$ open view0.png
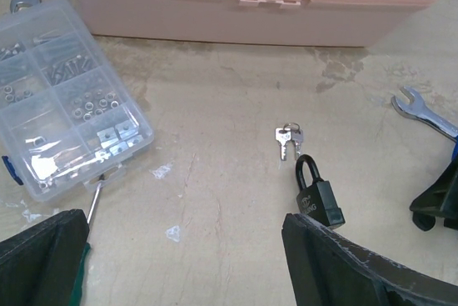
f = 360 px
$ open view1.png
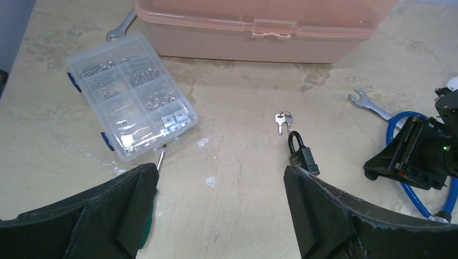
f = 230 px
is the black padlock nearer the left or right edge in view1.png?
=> Right
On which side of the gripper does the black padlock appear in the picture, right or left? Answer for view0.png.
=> Right
